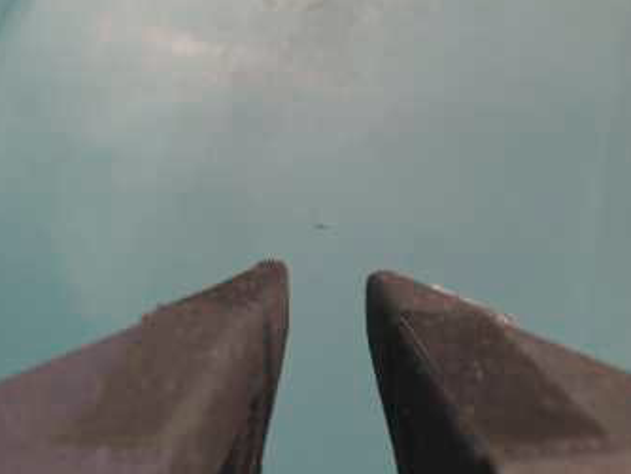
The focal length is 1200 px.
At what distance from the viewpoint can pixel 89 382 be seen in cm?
9.3

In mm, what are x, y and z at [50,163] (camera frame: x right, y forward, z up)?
(-70, 316, 19)

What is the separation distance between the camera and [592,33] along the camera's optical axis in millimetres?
352

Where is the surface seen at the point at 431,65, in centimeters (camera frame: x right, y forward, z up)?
(3.3, 34.2, 4.9)

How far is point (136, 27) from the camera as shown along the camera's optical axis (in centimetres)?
34.2

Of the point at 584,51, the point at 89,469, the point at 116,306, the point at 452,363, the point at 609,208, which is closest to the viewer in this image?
the point at 89,469

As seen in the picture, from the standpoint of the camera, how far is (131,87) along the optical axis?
331 mm

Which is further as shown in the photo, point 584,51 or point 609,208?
point 584,51

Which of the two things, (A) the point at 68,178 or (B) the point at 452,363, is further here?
(A) the point at 68,178

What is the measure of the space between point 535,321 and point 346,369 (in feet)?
0.163

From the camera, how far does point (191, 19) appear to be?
34.5 cm

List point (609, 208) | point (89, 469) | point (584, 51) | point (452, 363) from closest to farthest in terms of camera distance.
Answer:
point (89, 469)
point (452, 363)
point (609, 208)
point (584, 51)

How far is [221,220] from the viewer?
31.0 centimetres

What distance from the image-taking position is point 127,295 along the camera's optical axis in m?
0.297

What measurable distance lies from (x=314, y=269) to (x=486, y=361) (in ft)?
0.664

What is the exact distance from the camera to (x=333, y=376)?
0.949ft

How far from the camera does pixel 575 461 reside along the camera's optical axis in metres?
0.077

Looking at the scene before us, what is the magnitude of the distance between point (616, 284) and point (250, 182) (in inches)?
3.87

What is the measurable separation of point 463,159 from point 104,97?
0.099 m

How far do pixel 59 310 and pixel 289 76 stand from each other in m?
0.094

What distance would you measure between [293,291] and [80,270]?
5.4 cm

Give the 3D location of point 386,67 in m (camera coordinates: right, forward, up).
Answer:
(0.020, 0.341, 0.048)

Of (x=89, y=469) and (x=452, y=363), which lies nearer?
(x=89, y=469)
